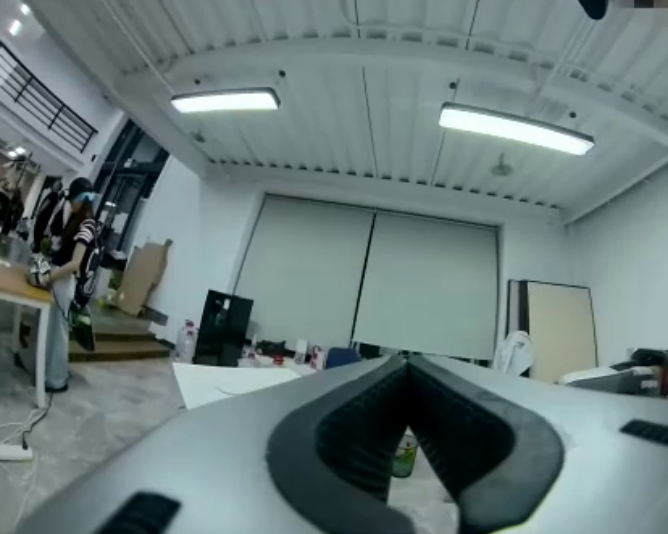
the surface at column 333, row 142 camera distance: 2617 mm
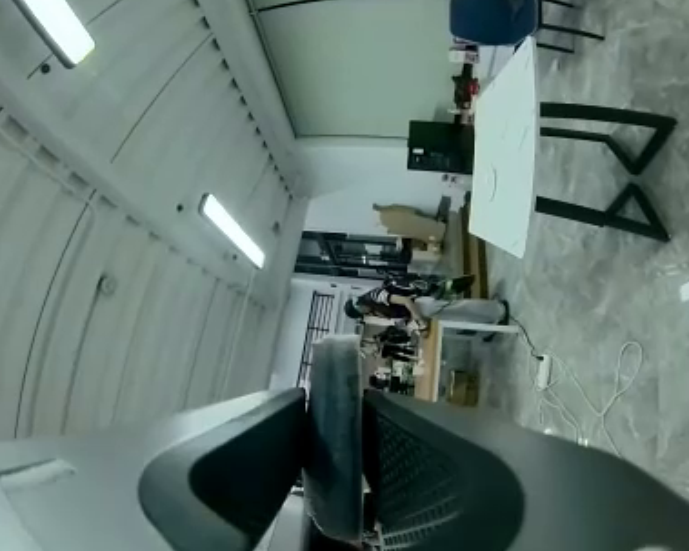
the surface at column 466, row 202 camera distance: 3948 mm
